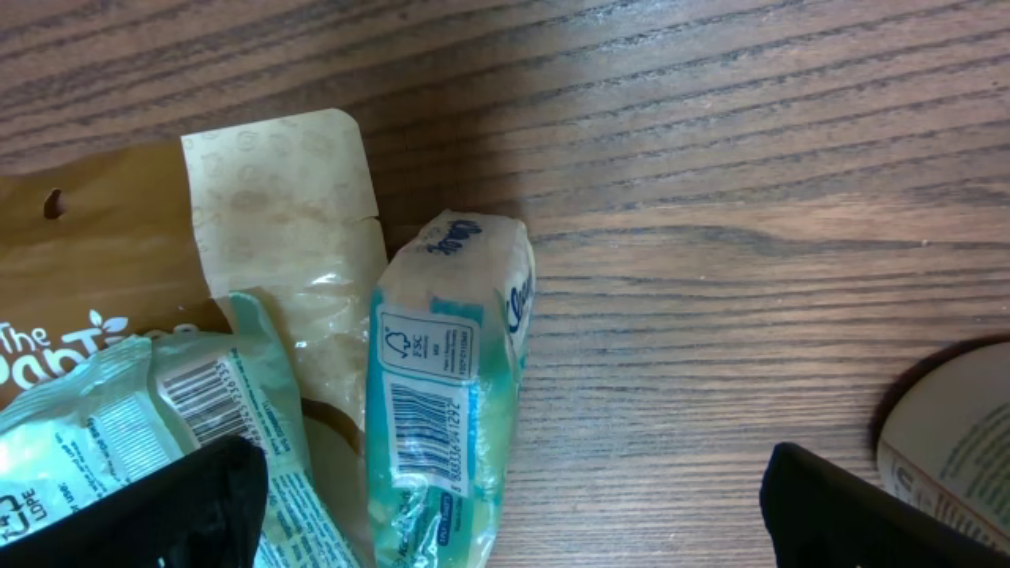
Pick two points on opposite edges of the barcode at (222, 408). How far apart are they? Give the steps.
Actual span ~ 1.3 cm
Opposite edges: (187, 423), (242, 400)
Span in the image = sqrt((242 - 187)**2 + (423 - 400)**2) = 60 px
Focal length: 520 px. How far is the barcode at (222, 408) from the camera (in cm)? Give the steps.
Depth = focal length * actual span / span in the image = 520 * 1.3 / 60 = 11.3 cm
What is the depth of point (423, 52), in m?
0.119
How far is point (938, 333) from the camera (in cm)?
14.4
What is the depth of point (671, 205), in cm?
13.2
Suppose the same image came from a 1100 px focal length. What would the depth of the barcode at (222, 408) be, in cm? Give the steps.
Depth = focal length * actual span / span in the image = 1100 * 1.3 / 60 = 23.8 cm
